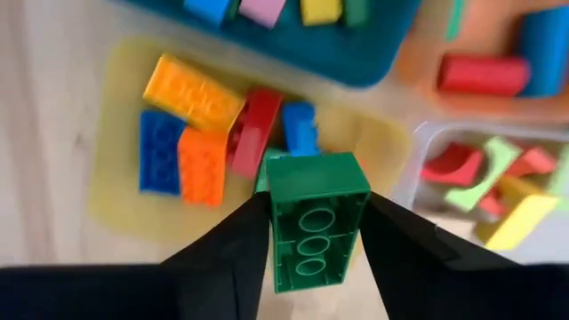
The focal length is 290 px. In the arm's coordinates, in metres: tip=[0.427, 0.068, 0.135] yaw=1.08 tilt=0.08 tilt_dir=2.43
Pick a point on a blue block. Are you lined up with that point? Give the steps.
Blue block: at (163, 127)
Where the gripper would land: (314, 210)
Gap right in the image ≈ -0.098 m
Gap up in the image ≈ 0.013 m
Image right, in the arm's axes = (cos(yaw), sin(yaw)) = (cos(1.08), sin(1.08)) = (0.471, 0.882)
Image up, in the arm's axes = (-sin(yaw), cos(yaw)) = (-0.882, 0.471)
Move = gap right · image right + gap up · image up = -0.098 · (0.471, 0.882) + 0.013 · (-0.882, 0.471) = (-0.058, -0.080) m
Goal = tip + move = (0.427, 0.068) + (-0.058, -0.080) = (0.369, -0.012) m
Length of the move = √((-0.058)² + (-0.080)²) = 0.099 m
Lined up (within 0.02 m)? 0.099 ≥ 0.02, so no
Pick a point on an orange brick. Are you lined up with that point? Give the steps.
Orange brick: at (182, 92)
Where the gripper would land: (314, 210)
Gap right in the image ≈ -0.081 m
Gap up in the image ≈ 0.039 m
Image right, in the arm's axes = (cos(yaw), sin(yaw)) = (cos(1.08), sin(1.08)) = (0.471, 0.882)
Image up, in the arm's axes = (-sin(yaw), cos(yaw)) = (-0.882, 0.471)
Move = gap right · image right + gap up · image up = -0.081 · (0.471, 0.882) + 0.039 · (-0.882, 0.471) = (-0.073, -0.053) m
Goal = tip + move = (0.427, 0.068) + (-0.073, -0.053) = (0.354, 0.015) m
Length of the move = √((-0.073)² + (-0.053)²) = 0.090 m
Lined up (within 0.02 m)? 0.090 ≥ 0.02, so no
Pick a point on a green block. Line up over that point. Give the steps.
Green block: at (321, 189)
Where the gripper would land: (314, 210)
Gap right in the image ≈ 0.000 m
Gap up in the image ≈ 0.013 m
Image right, in the arm's axes = (cos(yaw), sin(yaw)) = (cos(1.08), sin(1.08)) = (0.471, 0.882)
Image up, in the arm's axes = (-sin(yaw), cos(yaw)) = (-0.882, 0.471)
Move = gap right · image right + gap up · image up = 0.000 · (0.471, 0.882) + 0.013 · (-0.882, 0.471) = (-0.011, 0.006) m
Goal = tip + move = (0.427, 0.068) + (-0.011, 0.006) = (0.416, 0.074) m
Length of the move = √((-0.011)² + 0.006²) = 0.013 m
Already lined up (within 0.02 m)? 0.013 < 0.02, so yes
